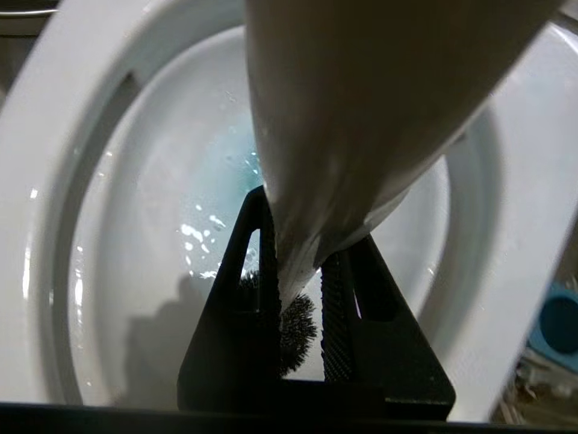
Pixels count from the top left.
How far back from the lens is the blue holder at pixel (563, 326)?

Around 56.5 cm

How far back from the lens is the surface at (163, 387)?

Around 27.7 cm

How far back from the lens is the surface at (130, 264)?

Around 29.5 cm

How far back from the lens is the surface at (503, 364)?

Around 26.2 cm

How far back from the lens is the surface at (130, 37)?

Around 23.8 cm

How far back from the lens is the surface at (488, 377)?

Around 25.9 cm

